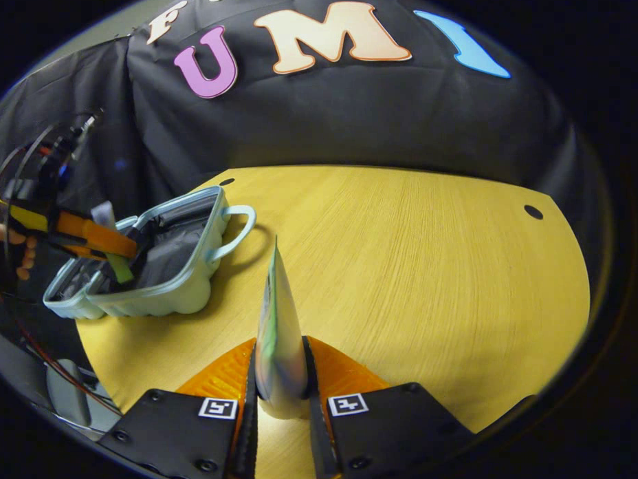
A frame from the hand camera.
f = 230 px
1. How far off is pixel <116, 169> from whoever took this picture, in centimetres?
About 70.9 centimetres
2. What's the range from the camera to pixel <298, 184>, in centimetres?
About 57.2 centimetres
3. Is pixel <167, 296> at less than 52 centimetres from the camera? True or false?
True
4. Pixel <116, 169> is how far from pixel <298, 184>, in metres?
About 0.996 metres
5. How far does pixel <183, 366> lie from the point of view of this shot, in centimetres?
About 19.4 centimetres
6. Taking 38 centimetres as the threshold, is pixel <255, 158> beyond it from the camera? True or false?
True
